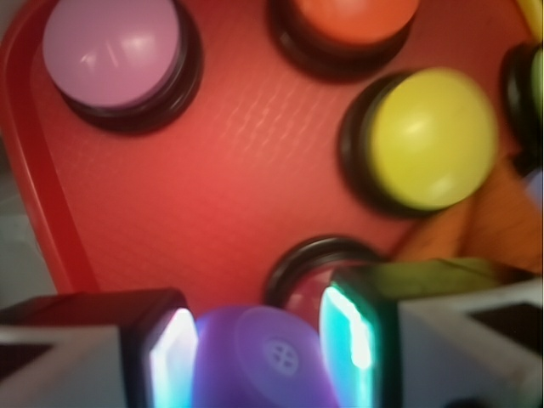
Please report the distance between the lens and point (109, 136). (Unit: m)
0.169

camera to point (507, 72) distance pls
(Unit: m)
0.175

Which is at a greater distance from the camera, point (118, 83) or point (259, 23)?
point (259, 23)

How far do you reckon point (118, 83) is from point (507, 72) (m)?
0.250

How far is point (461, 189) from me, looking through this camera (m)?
0.149

